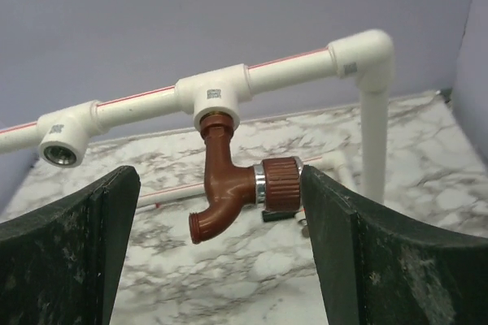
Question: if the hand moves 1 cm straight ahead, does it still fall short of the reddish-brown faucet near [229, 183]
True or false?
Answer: true

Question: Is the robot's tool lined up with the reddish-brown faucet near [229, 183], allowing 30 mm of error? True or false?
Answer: false

